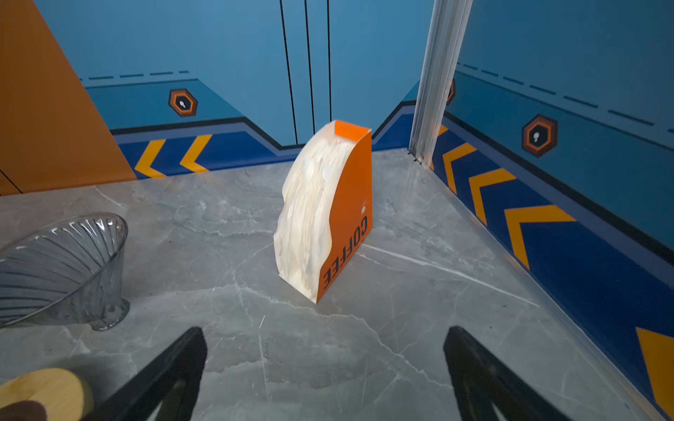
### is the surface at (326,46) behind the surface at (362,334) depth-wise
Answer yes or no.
yes

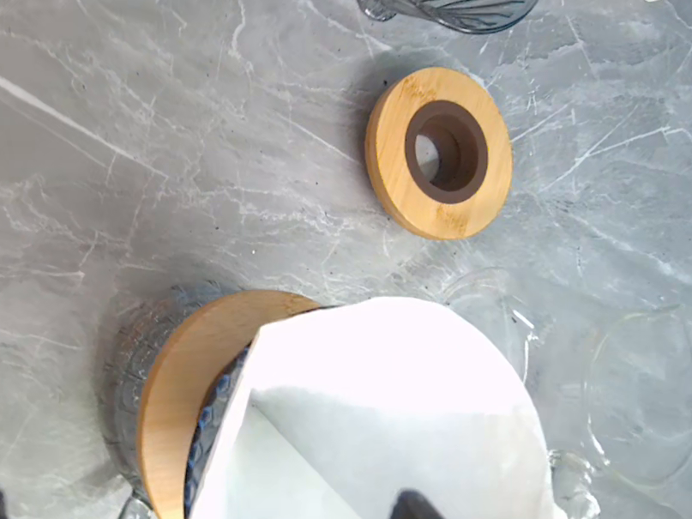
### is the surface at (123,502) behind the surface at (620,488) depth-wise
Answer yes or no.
no

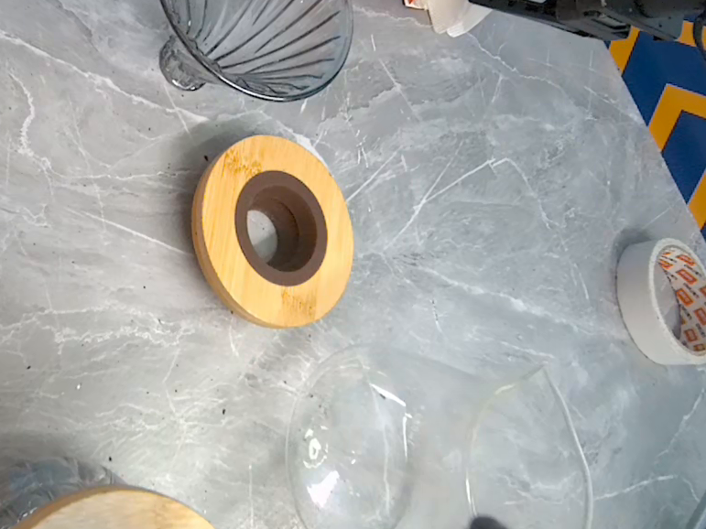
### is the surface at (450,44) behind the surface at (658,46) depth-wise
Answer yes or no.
no

